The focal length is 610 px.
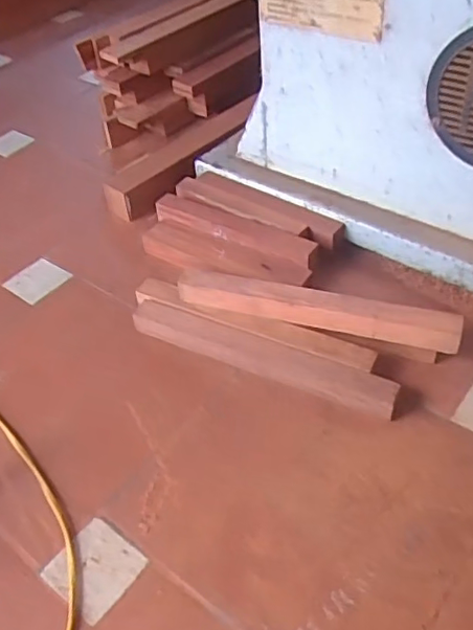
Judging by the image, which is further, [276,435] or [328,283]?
[328,283]

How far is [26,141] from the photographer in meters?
1.223

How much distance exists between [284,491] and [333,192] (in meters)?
0.457

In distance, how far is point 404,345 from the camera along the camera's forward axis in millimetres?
730

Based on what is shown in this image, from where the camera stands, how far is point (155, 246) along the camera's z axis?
35.76 inches

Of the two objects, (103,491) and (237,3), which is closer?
(103,491)

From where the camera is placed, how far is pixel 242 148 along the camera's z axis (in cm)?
98.1

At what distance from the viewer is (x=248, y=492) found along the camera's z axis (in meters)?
0.628

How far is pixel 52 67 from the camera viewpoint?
148.9cm

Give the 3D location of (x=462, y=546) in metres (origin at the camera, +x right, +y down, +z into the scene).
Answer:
(0.209, 0.215, 0.580)

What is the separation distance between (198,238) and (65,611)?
1.686ft

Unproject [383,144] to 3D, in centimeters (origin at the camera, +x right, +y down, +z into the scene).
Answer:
(19.1, -22.1, 80.1)

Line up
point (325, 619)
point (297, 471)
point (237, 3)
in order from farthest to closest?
point (237, 3) > point (297, 471) > point (325, 619)

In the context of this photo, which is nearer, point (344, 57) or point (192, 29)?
point (344, 57)

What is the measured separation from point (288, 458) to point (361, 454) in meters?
0.077

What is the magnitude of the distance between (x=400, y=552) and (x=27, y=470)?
1.287ft

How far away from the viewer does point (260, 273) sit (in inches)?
33.18

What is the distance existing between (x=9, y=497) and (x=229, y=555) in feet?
0.795

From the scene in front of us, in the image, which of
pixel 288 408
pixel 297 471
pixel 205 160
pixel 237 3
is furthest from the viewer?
pixel 237 3

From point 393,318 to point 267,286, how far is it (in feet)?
0.504

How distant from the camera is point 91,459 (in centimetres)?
66.7

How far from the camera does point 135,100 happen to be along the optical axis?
116.8 centimetres

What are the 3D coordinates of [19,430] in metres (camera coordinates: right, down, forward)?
(-0.251, 0.134, 0.706)
